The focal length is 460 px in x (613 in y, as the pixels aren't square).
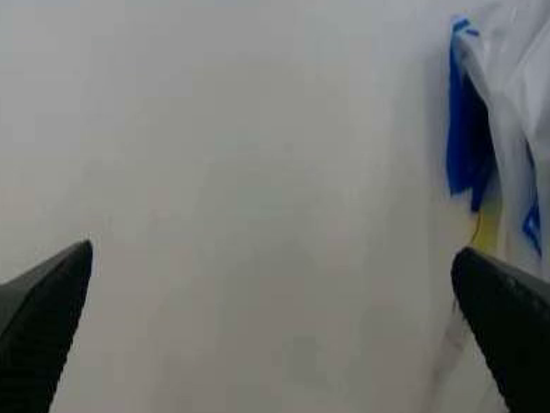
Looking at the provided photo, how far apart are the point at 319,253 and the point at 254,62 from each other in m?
0.153

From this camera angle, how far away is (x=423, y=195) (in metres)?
0.469

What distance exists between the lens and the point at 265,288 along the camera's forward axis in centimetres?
46.4

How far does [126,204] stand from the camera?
43.1cm

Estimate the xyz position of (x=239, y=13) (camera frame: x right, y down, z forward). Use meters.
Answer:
(-0.033, -0.128, 0.418)

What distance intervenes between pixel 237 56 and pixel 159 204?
0.127 meters

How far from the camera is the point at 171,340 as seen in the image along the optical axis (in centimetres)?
46.1

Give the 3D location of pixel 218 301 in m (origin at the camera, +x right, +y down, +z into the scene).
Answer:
(-0.059, 0.073, 0.460)

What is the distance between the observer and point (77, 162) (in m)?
0.419

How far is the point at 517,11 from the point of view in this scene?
1.412ft

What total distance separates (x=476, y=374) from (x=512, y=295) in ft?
1.222

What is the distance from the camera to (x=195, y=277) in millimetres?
453

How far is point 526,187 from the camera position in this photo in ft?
1.226

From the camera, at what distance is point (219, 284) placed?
457 millimetres

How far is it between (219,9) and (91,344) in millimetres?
278

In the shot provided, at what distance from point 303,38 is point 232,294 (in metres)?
0.196

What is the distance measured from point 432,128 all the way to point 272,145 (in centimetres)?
15.5

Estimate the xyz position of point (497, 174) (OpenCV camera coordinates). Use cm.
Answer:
(21.2, -2.1, 46.0)
